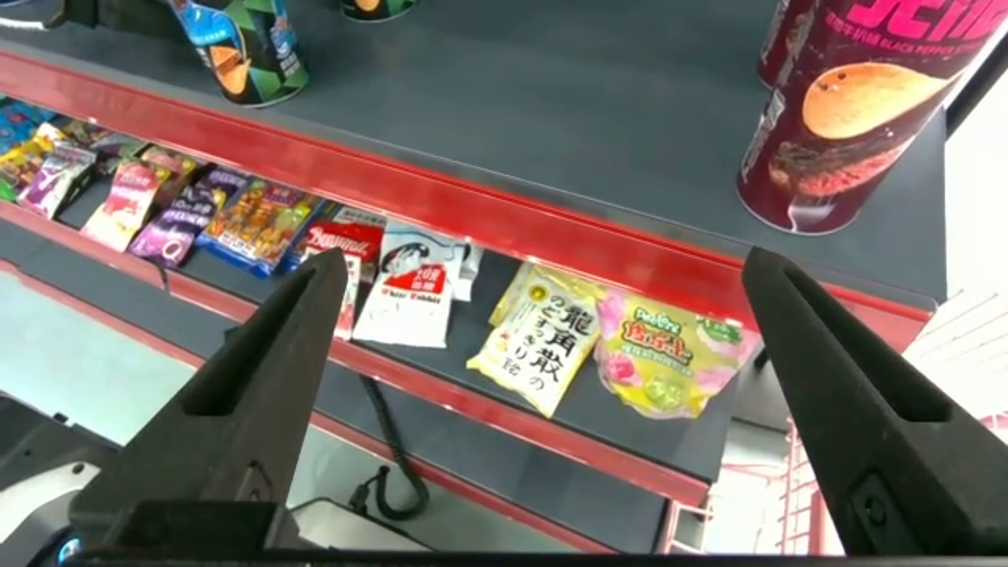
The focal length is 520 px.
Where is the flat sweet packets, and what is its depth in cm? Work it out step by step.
Location: (550, 340)
Edge pixels: (505, 312), (586, 358)
Span in the image = √((586 - 505)² + (358 - 312)²) = 93 px
True span ≈ 12.4 cm
Depth = focal length · true span / span in the image = 520 · 12.4 / 93 = 69.3 cm
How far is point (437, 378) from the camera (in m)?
0.701
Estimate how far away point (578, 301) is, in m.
0.710
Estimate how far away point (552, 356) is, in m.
0.672
